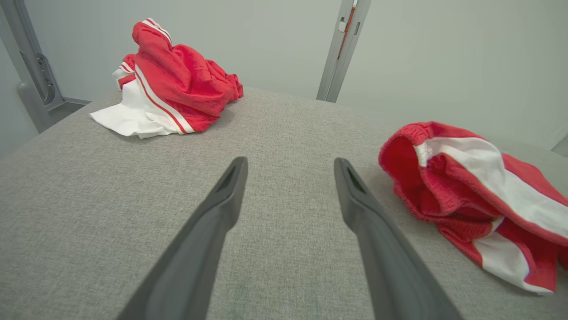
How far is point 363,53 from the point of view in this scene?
67.3 centimetres

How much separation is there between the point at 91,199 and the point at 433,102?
0.92 metres

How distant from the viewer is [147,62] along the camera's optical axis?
0.917 feet

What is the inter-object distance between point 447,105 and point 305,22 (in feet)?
1.87

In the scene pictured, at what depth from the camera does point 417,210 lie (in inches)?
8.32

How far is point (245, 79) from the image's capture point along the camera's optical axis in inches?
29.02

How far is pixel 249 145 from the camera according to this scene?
0.27 meters

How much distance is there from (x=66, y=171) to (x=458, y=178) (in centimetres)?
35.2

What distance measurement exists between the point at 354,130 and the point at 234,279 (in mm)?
276

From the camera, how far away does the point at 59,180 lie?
19.4 cm

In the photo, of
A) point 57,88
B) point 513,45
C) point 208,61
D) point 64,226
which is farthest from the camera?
point 57,88

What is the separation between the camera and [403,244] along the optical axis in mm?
64

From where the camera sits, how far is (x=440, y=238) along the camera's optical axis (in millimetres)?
210

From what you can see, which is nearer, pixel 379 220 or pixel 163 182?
pixel 379 220

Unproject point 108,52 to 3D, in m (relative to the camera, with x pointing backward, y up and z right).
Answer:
(-0.697, 0.336, -0.585)

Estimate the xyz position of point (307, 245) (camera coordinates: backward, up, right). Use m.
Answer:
(-0.184, -0.078, 0.019)

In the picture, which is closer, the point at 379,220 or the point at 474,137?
the point at 379,220

